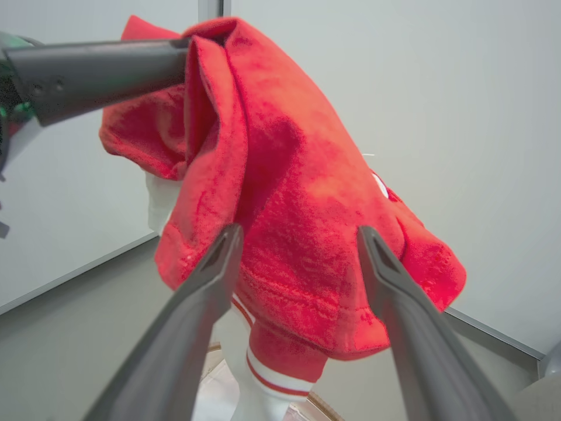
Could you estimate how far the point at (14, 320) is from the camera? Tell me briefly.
The camera is 643 mm from the point at (14, 320).
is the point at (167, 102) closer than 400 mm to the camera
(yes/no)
Yes.
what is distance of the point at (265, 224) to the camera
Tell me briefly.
118 mm, roughly.
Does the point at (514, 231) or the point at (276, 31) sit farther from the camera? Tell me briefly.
The point at (276, 31) is the farther one.
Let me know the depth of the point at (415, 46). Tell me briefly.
Estimated at 539 mm.
